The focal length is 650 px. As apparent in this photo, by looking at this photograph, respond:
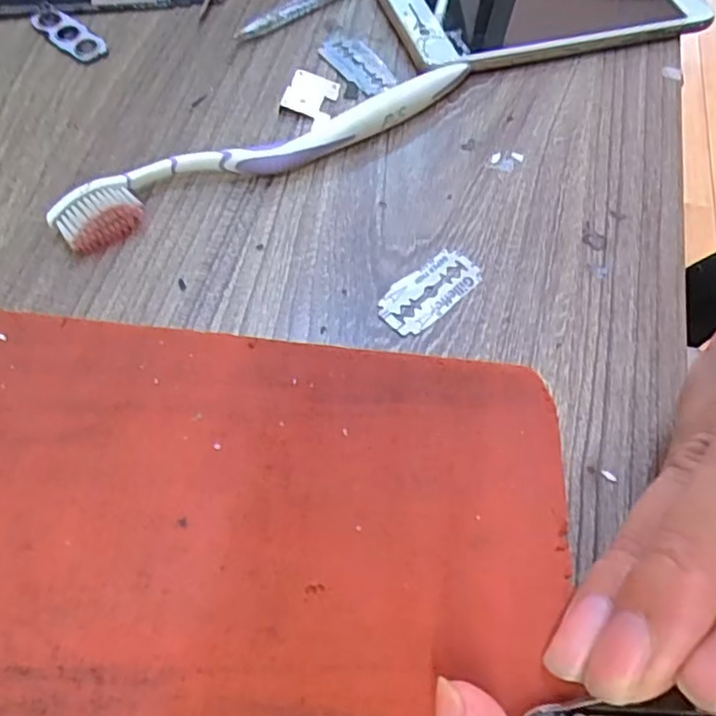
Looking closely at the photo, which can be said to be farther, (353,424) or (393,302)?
(393,302)

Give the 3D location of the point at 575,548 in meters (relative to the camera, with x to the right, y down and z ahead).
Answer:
(0.064, 0.056, 0.192)

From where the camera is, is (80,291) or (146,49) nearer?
(80,291)

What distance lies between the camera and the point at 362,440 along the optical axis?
160 millimetres

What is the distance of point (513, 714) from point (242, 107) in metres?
0.24

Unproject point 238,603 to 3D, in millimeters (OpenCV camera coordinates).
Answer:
(-26, 53, 139)

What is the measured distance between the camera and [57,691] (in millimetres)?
128

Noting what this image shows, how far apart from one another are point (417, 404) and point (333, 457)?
0.085 ft

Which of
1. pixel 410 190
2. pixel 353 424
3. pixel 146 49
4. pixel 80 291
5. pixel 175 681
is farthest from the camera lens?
pixel 146 49

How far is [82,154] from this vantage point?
254 mm

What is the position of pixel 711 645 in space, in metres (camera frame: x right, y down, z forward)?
(0.064, 0.052, 0.119)

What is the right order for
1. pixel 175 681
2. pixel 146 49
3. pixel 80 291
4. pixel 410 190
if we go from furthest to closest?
pixel 146 49
pixel 410 190
pixel 80 291
pixel 175 681

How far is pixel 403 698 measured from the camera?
133 millimetres

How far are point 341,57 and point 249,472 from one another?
216 mm

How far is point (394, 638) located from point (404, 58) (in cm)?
25.3

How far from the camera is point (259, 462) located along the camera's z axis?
0.508ft

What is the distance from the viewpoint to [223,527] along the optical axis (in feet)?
0.48

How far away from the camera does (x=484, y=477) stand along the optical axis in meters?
0.16

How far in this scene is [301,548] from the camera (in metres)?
0.15

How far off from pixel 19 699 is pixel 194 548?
42 millimetres

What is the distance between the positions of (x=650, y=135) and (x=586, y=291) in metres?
0.09

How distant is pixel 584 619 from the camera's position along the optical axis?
137 millimetres

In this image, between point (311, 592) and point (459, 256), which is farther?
point (459, 256)
